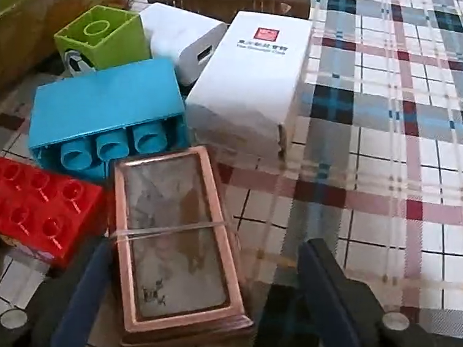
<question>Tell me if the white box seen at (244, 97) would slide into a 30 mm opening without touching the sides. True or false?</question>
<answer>False.</answer>
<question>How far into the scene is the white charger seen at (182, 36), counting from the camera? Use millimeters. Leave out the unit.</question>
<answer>187</answer>
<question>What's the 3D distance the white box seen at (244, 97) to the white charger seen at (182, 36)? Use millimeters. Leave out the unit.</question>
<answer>59</answer>
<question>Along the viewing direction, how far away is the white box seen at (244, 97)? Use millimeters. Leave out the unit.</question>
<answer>149</answer>
